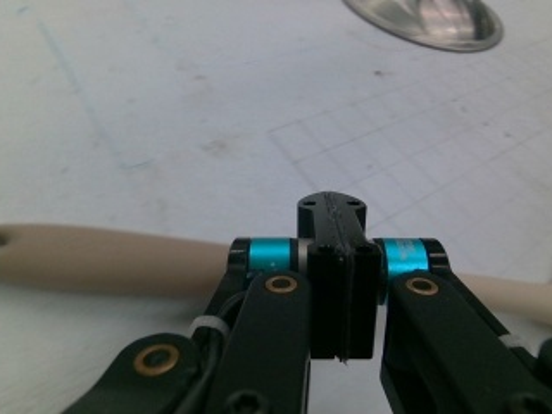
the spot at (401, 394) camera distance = 66 mm.
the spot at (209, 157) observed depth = 177 mm.
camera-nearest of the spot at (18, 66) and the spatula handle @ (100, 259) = The spatula handle @ (100, 259).
